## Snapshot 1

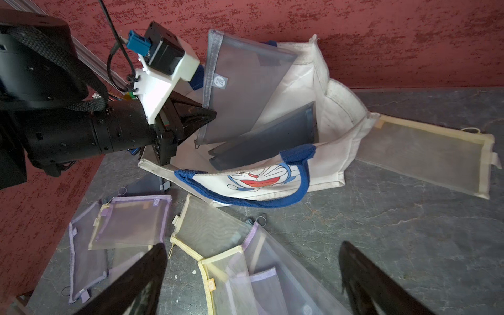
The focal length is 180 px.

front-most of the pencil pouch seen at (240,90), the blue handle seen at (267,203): the pencil pouch
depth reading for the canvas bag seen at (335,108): 237 millimeters
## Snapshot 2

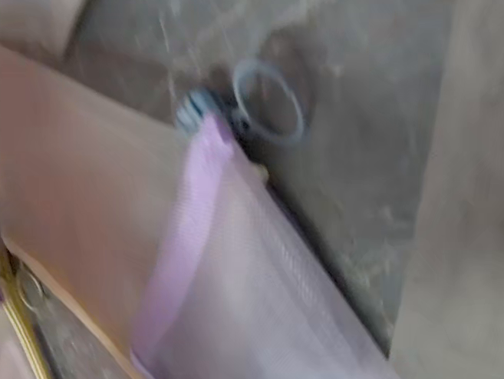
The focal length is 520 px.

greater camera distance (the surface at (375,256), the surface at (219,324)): the surface at (219,324)
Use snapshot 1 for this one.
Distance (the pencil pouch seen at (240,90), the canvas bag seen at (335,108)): 138 millimeters
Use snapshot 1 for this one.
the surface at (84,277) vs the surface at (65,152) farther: the surface at (84,277)
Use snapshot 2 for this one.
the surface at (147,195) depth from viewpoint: 216 millimeters
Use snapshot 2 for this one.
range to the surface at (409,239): 121 millimeters
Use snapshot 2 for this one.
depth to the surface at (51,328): 340 millimeters
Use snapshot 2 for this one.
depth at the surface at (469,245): 109 millimeters
